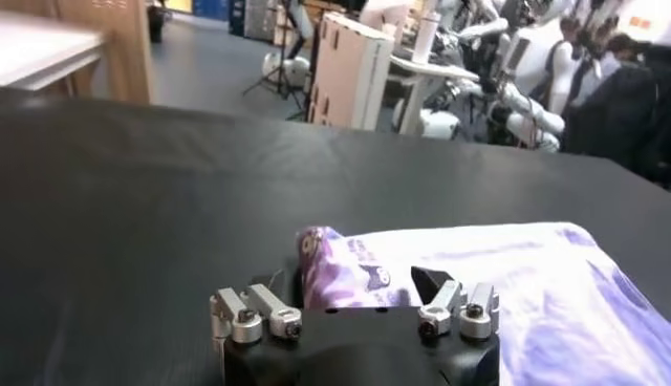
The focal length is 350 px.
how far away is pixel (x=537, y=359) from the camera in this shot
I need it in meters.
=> Around 0.248 meters
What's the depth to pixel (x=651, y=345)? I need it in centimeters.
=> Around 26.0 centimeters
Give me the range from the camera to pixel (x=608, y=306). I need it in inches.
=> Around 10.7 inches
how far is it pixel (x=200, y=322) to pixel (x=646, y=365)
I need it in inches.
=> Around 12.4 inches
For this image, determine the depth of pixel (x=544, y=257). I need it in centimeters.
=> Around 29.5 centimeters
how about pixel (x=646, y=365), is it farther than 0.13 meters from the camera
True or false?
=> True
